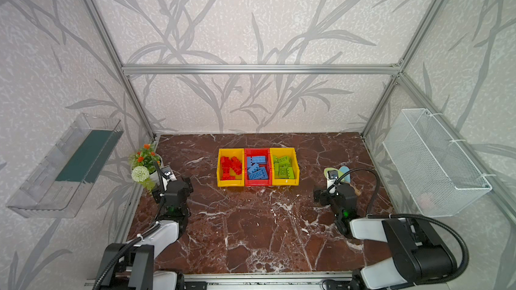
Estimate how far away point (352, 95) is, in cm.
109.4
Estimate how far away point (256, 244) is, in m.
0.861
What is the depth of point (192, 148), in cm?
117.2
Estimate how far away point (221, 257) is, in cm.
82.7
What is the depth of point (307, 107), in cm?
115.0
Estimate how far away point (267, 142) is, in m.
1.199
